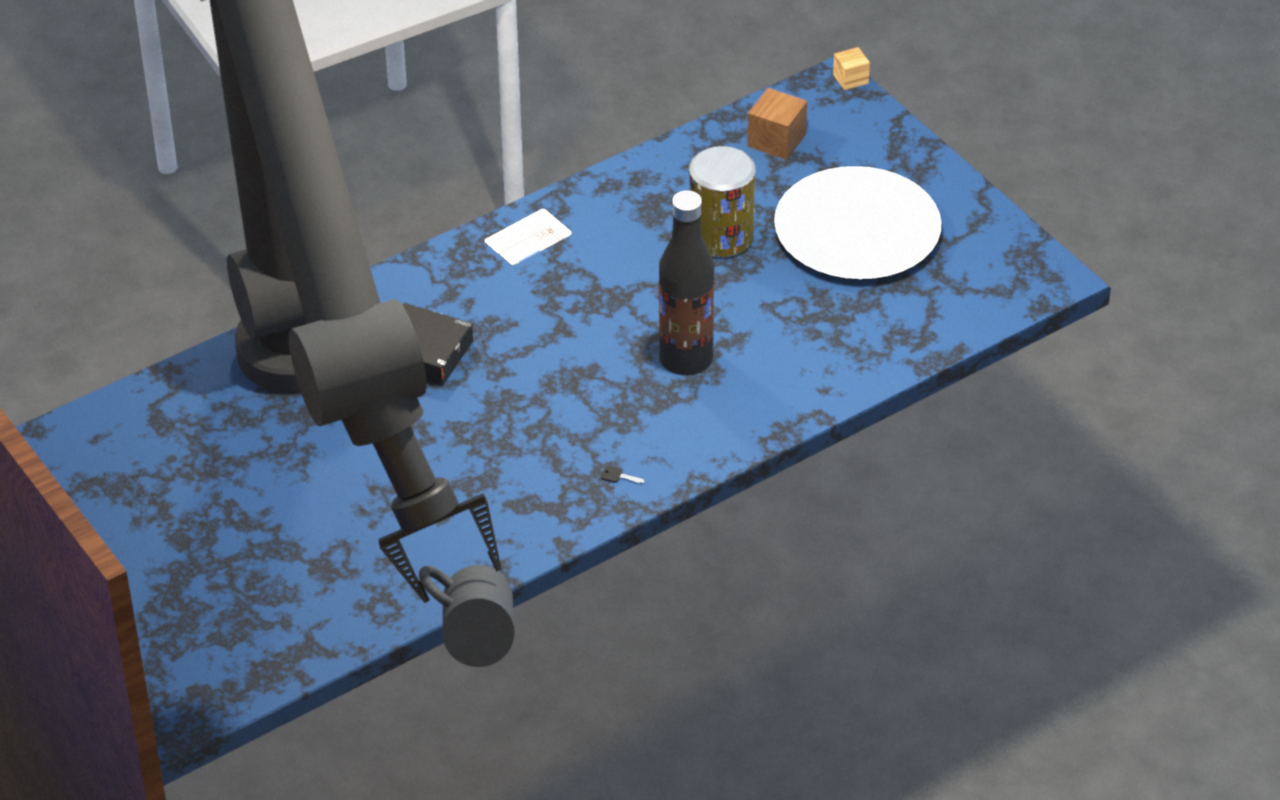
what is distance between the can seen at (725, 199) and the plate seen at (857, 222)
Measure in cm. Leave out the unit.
19
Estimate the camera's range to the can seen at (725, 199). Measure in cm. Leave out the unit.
373
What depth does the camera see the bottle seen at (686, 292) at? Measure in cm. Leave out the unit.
358
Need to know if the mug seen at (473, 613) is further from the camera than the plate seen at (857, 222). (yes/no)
No.
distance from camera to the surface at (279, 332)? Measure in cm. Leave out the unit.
362
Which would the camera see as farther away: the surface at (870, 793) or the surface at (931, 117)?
surface at (931, 117)
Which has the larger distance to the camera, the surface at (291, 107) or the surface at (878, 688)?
surface at (878, 688)
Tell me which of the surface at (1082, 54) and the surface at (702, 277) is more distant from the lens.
surface at (1082, 54)
